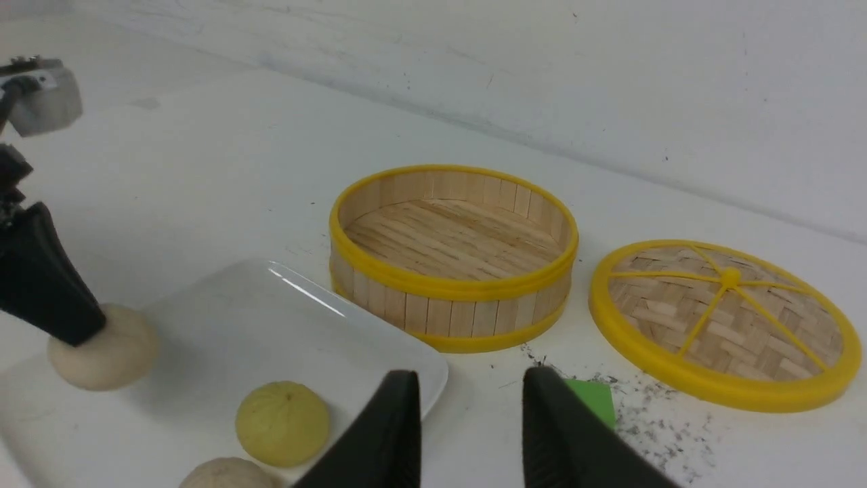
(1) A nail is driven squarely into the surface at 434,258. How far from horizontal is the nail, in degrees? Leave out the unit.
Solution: 87
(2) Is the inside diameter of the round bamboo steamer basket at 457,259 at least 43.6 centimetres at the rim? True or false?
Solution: False.
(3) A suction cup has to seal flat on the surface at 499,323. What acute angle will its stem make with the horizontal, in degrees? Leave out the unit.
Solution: 1
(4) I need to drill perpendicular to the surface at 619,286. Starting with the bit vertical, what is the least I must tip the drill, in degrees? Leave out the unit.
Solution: 16
